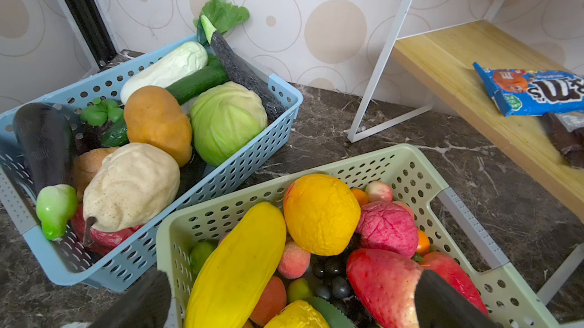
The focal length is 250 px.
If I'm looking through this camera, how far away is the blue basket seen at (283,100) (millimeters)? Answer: 357 mm.
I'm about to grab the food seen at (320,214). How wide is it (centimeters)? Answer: 7.0 cm.
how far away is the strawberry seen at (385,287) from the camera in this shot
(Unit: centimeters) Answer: 21.5 cm.
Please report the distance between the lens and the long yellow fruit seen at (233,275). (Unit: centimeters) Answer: 19.5 cm.
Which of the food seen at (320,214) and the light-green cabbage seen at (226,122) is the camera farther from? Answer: The light-green cabbage.
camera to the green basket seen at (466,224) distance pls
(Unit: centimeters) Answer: 25.7 cm.
